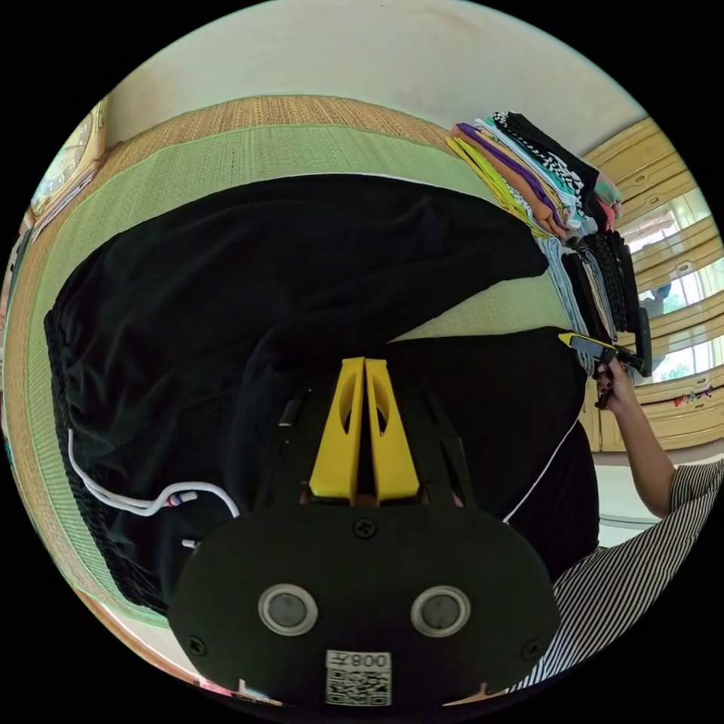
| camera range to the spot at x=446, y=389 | 23.0 centimeters |
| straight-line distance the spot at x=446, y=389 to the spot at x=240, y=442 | 21.5 centimeters |
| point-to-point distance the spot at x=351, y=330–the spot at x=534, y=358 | 33.9 centimeters |
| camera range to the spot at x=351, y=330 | 20.1 centimeters |
